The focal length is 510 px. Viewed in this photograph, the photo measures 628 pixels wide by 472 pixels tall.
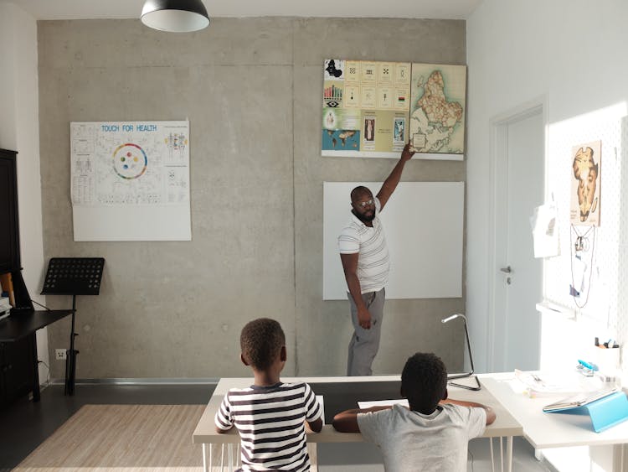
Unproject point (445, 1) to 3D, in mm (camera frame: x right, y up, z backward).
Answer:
(1010, 1806, -3898)

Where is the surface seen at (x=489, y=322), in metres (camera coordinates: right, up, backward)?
(1.37, -0.67, -3.94)

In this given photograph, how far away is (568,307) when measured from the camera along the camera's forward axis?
107 inches

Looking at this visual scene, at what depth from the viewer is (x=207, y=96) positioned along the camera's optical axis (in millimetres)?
4238

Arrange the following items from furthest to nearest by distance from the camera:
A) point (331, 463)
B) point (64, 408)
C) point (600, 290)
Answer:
point (64, 408) → point (331, 463) → point (600, 290)

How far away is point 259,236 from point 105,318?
150cm

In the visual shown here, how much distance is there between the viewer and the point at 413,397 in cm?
167

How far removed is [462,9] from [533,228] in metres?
2.07

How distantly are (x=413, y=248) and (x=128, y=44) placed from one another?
294 centimetres

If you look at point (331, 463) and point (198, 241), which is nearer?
point (331, 463)

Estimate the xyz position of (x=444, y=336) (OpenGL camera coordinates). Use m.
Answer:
(1.14, -0.88, -4.44)

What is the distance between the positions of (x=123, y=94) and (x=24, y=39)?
0.85 metres

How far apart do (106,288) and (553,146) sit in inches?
141

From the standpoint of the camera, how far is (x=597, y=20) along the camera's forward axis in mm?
2428

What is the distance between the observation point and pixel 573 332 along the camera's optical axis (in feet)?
8.86

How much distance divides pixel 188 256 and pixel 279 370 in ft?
8.93

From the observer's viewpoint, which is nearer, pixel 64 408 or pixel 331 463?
pixel 331 463

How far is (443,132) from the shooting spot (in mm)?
4258

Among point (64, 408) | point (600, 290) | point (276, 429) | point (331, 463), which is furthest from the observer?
point (64, 408)

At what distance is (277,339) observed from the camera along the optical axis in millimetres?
1746

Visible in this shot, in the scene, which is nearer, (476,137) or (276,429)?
(276,429)

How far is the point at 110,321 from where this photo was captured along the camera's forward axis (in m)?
4.35

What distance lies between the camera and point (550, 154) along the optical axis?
9.53ft
